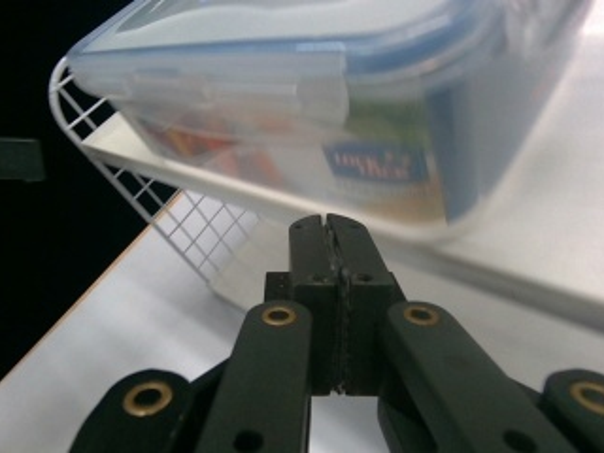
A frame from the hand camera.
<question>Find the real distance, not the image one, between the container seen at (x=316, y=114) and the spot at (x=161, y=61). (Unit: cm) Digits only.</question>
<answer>6</answer>
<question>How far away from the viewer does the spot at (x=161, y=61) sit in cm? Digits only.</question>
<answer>14</answer>
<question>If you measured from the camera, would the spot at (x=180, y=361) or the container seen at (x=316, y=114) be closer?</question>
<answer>container seen at (x=316, y=114)</answer>
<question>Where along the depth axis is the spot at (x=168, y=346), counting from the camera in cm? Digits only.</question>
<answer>41</answer>
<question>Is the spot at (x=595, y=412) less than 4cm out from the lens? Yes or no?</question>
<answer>No.</answer>
